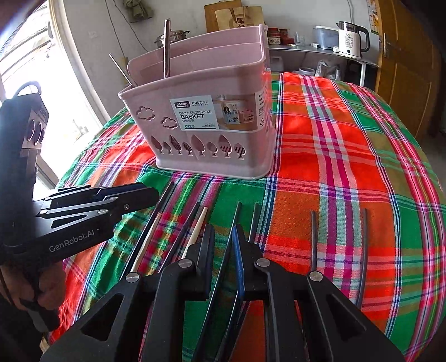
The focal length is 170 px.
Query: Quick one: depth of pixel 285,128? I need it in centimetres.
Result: Maybe 20.9 cm.
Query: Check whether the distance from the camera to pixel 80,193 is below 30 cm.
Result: Yes
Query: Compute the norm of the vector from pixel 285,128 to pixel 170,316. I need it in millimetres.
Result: About 229 mm apart.
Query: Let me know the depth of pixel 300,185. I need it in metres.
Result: The camera is 0.150 m from pixel 300,185.
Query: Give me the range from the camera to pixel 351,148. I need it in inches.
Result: Somewhere near 6.4 in.
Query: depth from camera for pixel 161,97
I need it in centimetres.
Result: Its depth is about 12.6 cm.
